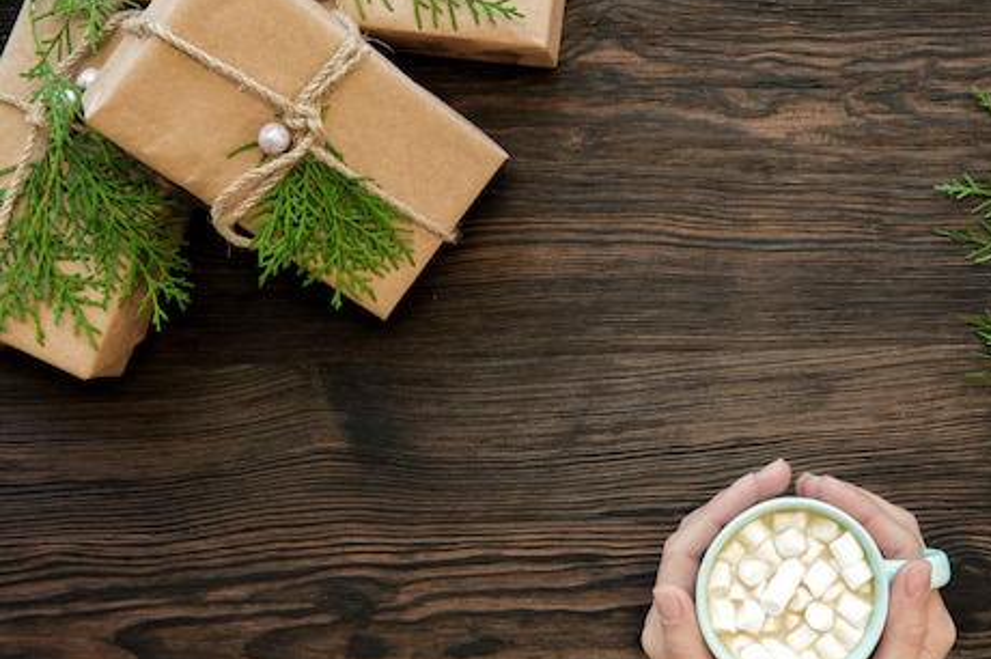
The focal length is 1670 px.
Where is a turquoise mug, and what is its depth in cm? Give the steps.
Location: (798, 595)
Opposite edges: (699, 623), (942, 552)
Apparent size = sqrt((942 - 699)^2 + (623 - 552)^2) = 253 px
True size ≈ 11.4 cm
Distance = focal length * true size / apparent size = 1670 * 11.4 / 253 = 75.2 cm
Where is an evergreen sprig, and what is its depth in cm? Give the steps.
Location: (328, 231)
Opposite edges: (255, 207), (412, 259)
Apparent size = sqrt((412 - 255)^2 + (259 - 207)^2) = 165 px
True size ≈ 8.1 cm
Distance = focal length * true size / apparent size = 1670 * 8.1 / 165 = 82.0 cm
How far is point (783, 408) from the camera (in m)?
0.87
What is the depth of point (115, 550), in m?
0.88
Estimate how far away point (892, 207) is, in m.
0.88
